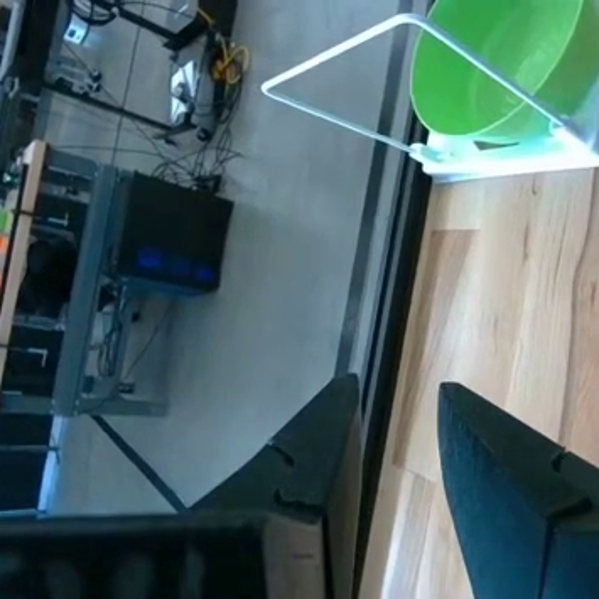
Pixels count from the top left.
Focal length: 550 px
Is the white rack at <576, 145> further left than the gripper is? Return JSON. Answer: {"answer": false}
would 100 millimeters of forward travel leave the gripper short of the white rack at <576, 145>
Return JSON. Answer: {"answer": true}
